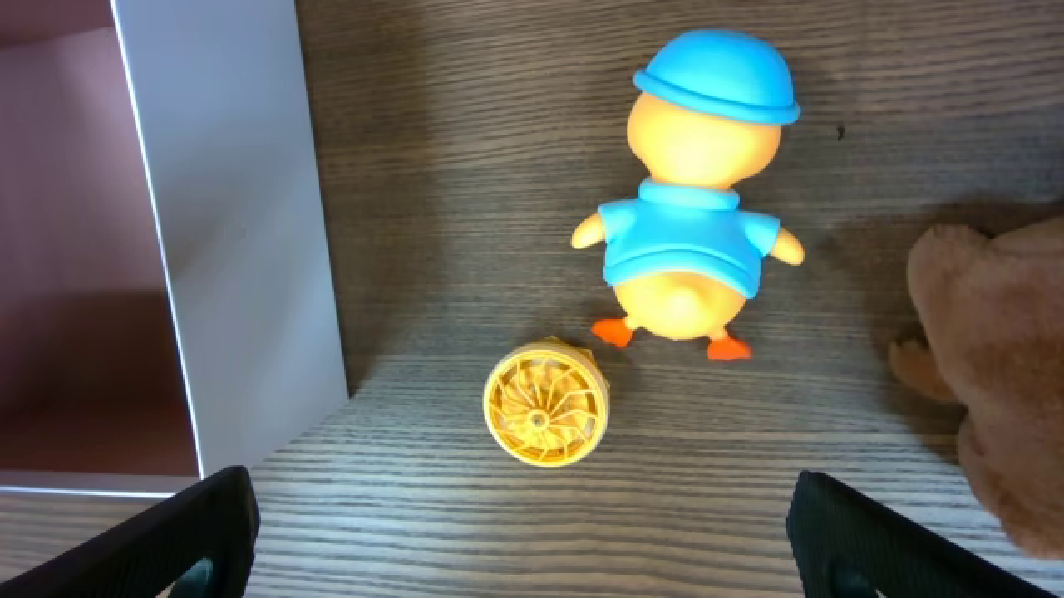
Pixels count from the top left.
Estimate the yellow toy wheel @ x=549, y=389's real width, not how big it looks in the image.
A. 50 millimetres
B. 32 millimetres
A
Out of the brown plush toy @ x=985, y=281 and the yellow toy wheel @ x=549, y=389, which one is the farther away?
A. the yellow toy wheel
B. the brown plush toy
A
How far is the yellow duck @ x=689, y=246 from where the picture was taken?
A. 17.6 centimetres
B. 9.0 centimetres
A
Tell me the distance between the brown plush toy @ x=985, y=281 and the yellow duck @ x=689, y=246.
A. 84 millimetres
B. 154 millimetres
A
